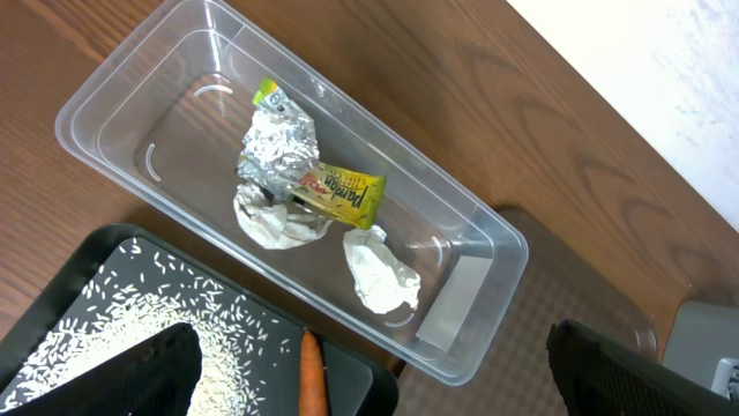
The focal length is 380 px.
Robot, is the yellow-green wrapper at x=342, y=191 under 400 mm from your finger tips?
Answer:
yep
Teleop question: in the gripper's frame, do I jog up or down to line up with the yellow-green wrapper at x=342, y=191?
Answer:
down
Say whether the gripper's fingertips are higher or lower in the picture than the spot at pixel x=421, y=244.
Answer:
lower
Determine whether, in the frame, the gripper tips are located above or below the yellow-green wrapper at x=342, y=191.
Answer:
below
